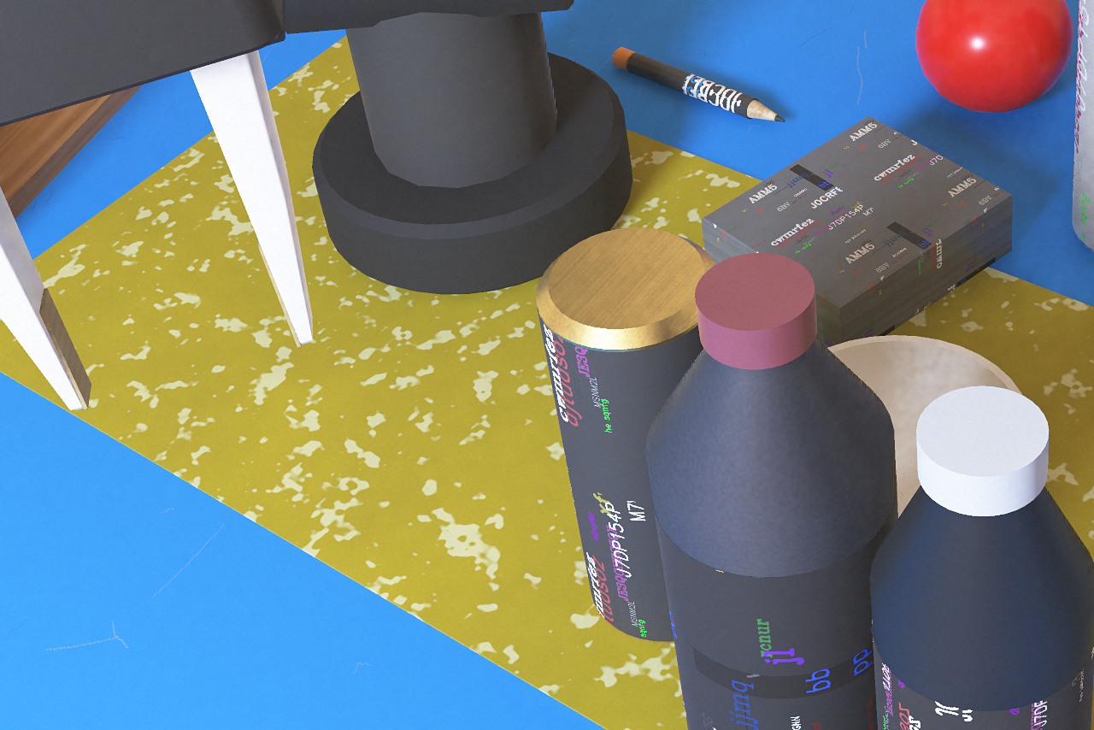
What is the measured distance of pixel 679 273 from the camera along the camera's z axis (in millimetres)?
596

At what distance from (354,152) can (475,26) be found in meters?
0.096

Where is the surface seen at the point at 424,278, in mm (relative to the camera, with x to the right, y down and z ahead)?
(-47, -33, 808)

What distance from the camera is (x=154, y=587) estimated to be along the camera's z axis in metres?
0.722

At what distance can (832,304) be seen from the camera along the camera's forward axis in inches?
29.08

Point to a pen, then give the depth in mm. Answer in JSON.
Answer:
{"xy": [692, 85], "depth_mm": 885}

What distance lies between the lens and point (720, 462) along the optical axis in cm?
53.6

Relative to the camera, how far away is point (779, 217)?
777 millimetres

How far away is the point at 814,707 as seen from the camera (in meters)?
0.583

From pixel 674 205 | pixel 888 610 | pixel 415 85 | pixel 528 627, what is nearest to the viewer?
pixel 888 610

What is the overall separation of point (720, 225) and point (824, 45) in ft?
0.538

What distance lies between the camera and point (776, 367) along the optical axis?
525 millimetres

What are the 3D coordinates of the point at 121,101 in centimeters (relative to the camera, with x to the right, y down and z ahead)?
(-19.3, -11.9, 94.8)

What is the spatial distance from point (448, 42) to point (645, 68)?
157 mm

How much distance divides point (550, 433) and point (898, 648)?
0.843 ft

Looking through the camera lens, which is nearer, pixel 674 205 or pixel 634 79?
pixel 674 205

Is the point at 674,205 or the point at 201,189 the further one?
the point at 201,189

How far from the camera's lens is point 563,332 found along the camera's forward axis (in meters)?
0.589
